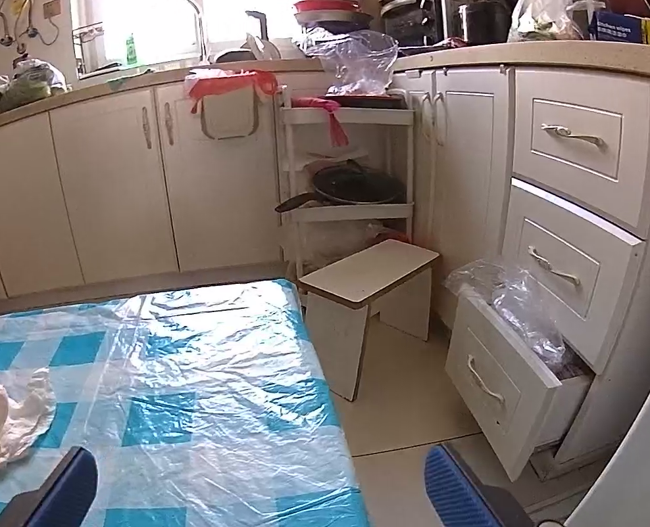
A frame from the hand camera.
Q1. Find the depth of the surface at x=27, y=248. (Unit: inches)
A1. 47.0

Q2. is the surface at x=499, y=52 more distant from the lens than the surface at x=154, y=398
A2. Yes.

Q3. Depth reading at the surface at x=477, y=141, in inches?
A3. 32.5

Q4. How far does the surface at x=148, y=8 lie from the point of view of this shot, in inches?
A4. 58.0

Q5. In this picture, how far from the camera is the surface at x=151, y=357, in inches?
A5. 13.7

